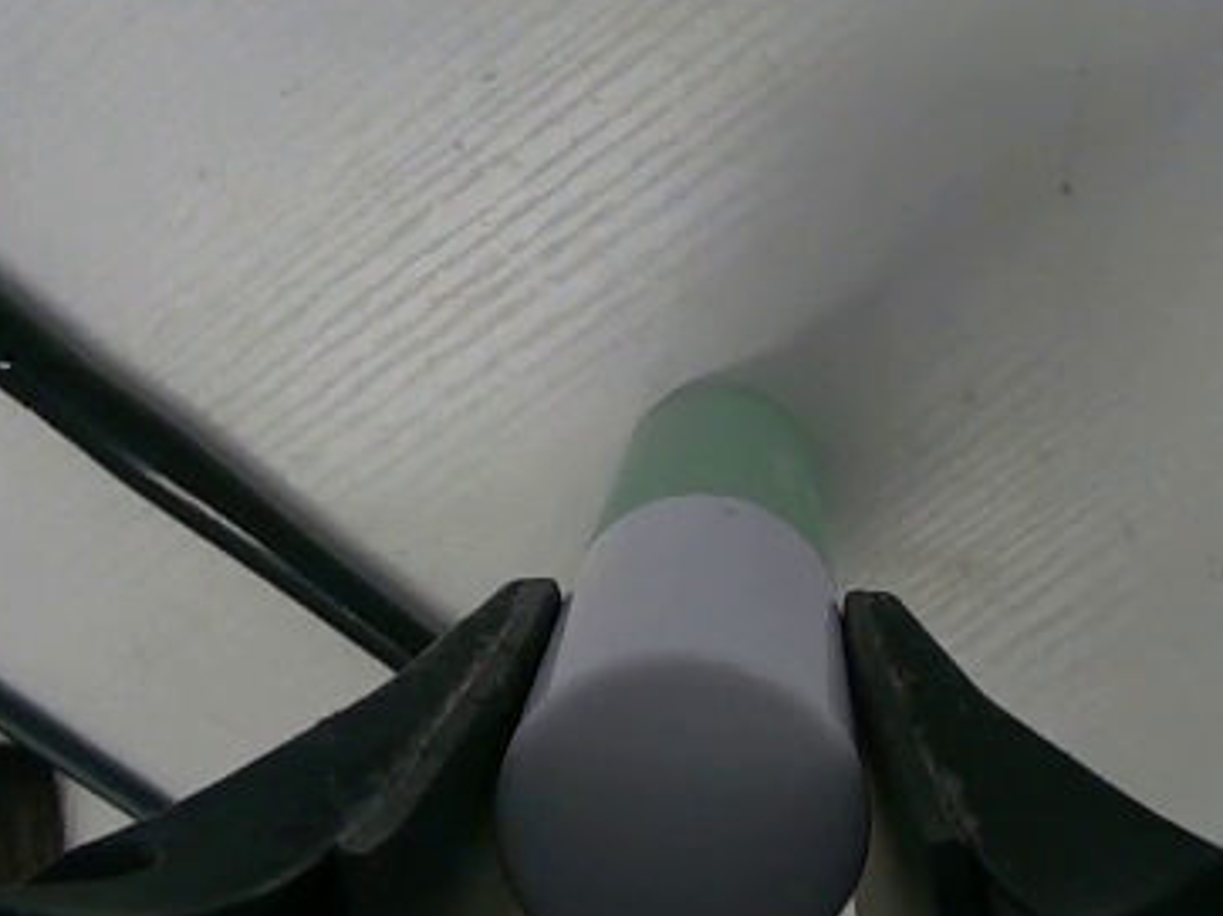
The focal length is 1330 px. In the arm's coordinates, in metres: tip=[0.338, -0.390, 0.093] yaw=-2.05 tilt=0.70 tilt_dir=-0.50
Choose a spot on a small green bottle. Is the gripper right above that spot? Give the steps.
Small green bottle: at (711, 478)
Where the gripper would land: (703, 613)
Offset right in the image ≈ 0.001 m
Offset up in the image ≈ 0.014 m
Image right, in the arm's axes = (cos(yaw), sin(yaw)) = (cos(-2.05), sin(-2.05)) = (-0.461, -0.887)
Image up, in the arm's axes = (-sin(yaw), cos(yaw)) = (0.887, -0.461)
Move = offset right × image right + offset up × image up = 0.001 × (-0.461, -0.887) + 0.014 × (0.887, -0.461) = (0.012, -0.007) m
Goal = tip + move = (0.338, -0.390) + (0.012, -0.007) = (0.350, -0.397) m
Length of the move = √(0.012² + (-0.007)²) = 0.014 m
Lined up (within 0.02 m)? 0.014 < 0.02, so yes
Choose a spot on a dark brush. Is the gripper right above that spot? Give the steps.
Dark brush: at (62, 393)
Where the gripper would land: (703, 613)
Offset right in the image ≈ -0.102 m
Offset up in the image ≈ 0.017 m
Image right, in the arm's axes = (cos(yaw), sin(yaw)) = (cos(-2.05), sin(-2.05)) = (-0.461, -0.887)
Image up, in the arm's axes = (-sin(yaw), cos(yaw)) = (0.887, -0.461)
Move = offset right × image right + offset up × image up = -0.102 × (-0.461, -0.887) + 0.017 × (0.887, -0.461) = (0.062, 0.083) m
Goal = tip + move = (0.338, -0.390) + (0.062, 0.083) = (0.400, -0.307) m
Length of the move = √(0.062² + 0.083²) = 0.104 m
Lined up (within 0.02 m)? 0.104 ≥ 0.02, so no
